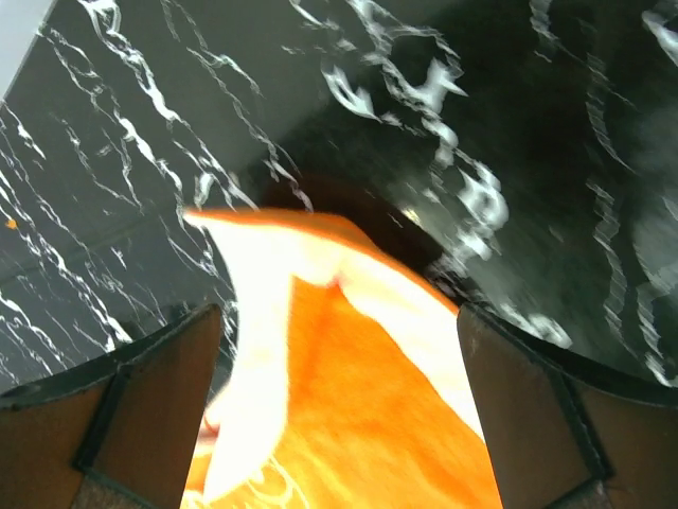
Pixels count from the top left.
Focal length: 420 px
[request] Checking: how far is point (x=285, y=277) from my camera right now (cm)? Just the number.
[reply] 22.5
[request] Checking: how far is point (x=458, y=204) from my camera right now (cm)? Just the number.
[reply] 18.6
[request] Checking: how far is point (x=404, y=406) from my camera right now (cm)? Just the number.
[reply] 25.2
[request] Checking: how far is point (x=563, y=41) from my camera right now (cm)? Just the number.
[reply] 14.4
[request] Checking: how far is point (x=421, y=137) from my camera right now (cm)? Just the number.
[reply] 17.9
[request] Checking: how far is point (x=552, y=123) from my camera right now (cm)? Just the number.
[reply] 15.7
